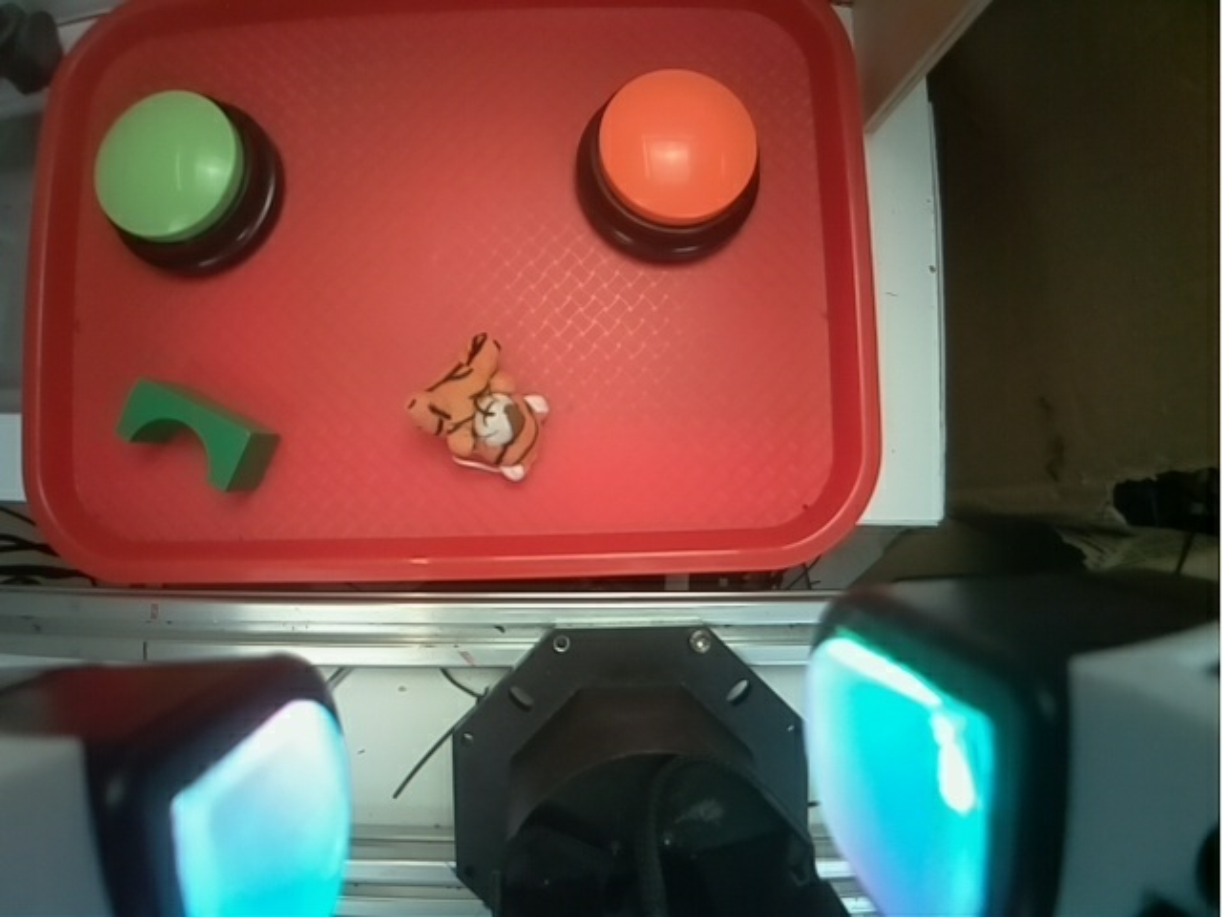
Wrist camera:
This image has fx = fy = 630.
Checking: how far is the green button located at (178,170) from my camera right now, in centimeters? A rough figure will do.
26 cm
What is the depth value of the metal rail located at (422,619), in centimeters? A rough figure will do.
28 cm
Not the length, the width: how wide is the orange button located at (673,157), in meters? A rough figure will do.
0.07 m
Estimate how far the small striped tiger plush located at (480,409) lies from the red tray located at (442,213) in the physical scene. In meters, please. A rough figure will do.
0.10 m
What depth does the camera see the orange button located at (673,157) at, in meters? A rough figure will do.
0.26 m
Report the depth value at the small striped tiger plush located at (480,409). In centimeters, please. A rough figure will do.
26 cm
